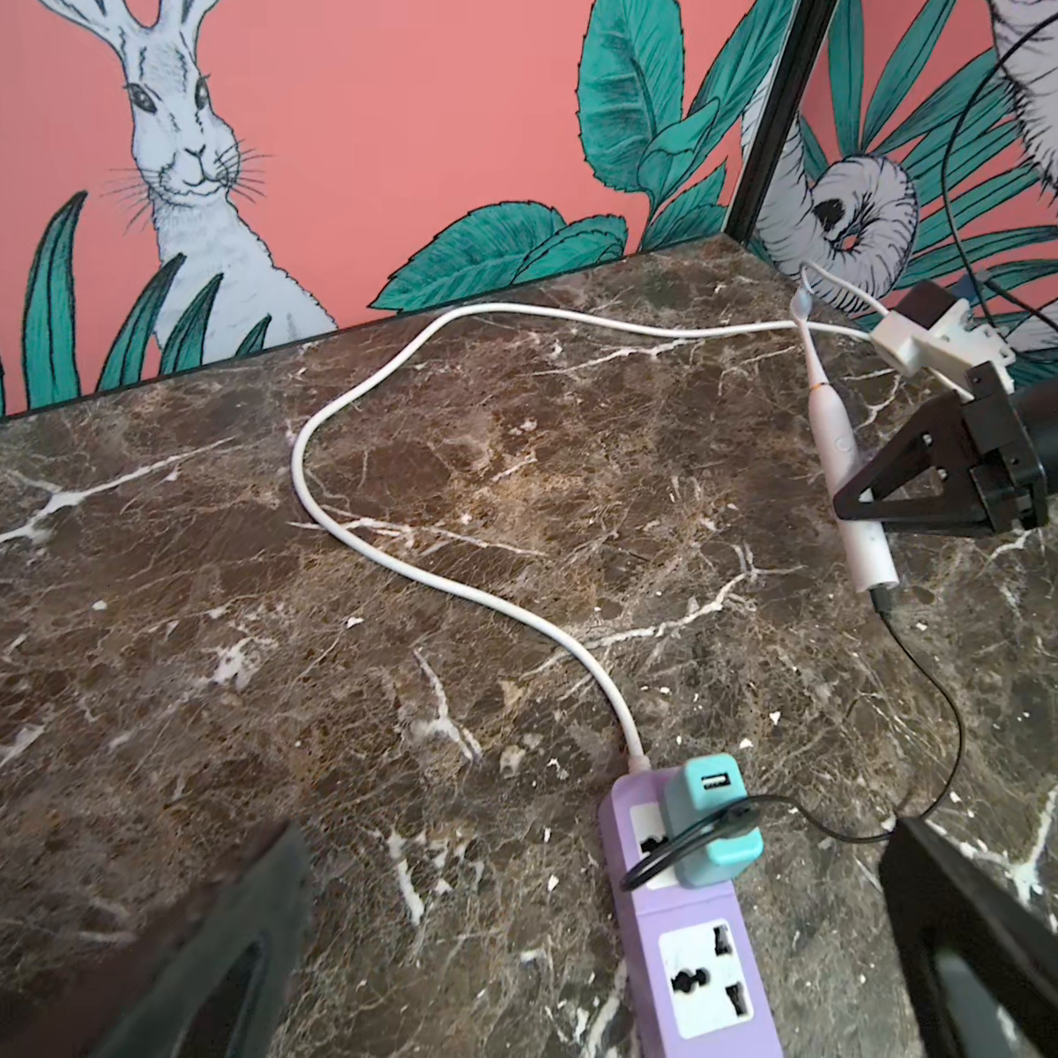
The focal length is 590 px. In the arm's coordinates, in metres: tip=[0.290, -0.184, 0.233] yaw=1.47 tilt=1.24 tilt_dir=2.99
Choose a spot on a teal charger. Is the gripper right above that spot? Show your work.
Teal charger: pixel (704, 787)
Going straight down, the gripper lands at: (510, 1018)
Error right in the picture ≈ 0.072 m
Error up in the picture ≈ 0.067 m
Picture right, in the arm's axes = (cos(yaw), sin(yaw)) = (cos(1.47), sin(1.47)) = (0.101, 0.995)
Picture up, in the arm's axes = (-sin(yaw), cos(yaw)) = (-0.995, 0.101)
Move = error right * picture right + error up * picture up = 0.072 * (0.101, 0.995) + 0.067 * (-0.995, 0.101) = (-0.059, 0.078) m
Target = tip + move = (0.290, -0.184) + (-0.059, 0.078) = (0.231, -0.106) m
Distance to move = sqrt((-0.059)^2 + 0.078^2) = 0.098 m
Lined up (within 0.02 m)? 0.098 >= 0.02, so no
